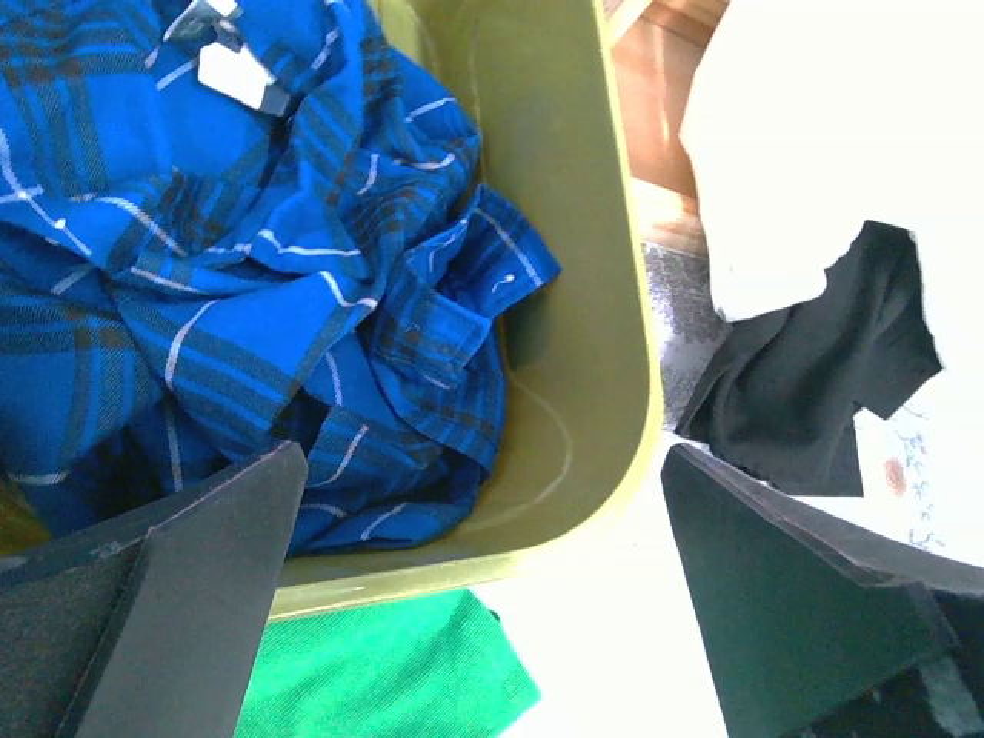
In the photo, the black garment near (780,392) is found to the right of the gripper.
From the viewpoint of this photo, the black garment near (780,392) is 42.0 centimetres away.
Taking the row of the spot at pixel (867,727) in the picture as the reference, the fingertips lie above it.
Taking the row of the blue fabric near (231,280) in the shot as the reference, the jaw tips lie below it.
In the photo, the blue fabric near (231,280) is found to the left of the gripper.
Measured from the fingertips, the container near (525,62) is 24.2 centimetres away.
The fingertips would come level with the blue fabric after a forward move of 8.8 centimetres.
